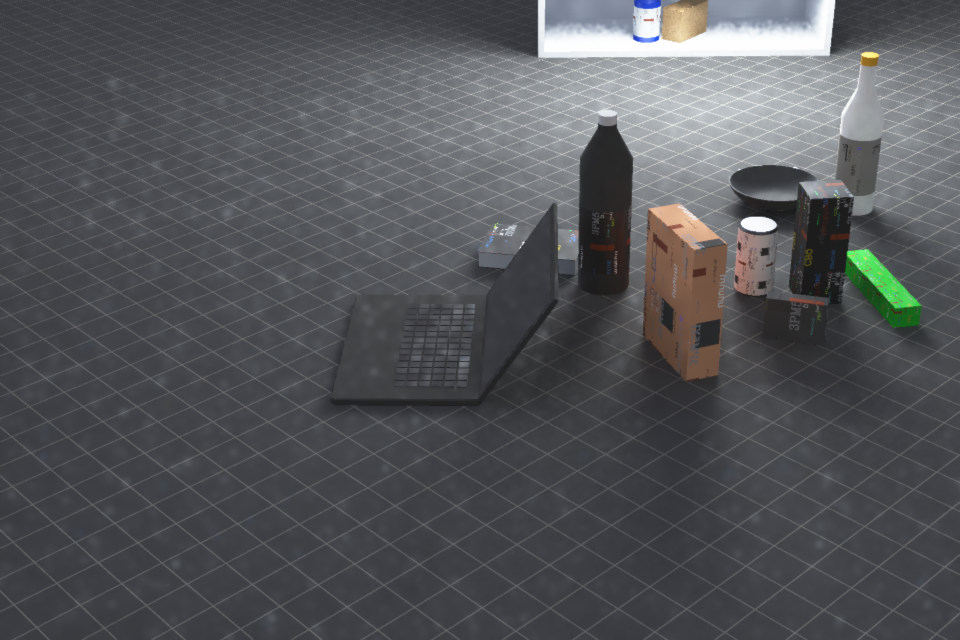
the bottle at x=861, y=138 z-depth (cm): 259
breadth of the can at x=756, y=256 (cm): 6
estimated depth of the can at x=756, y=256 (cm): 234
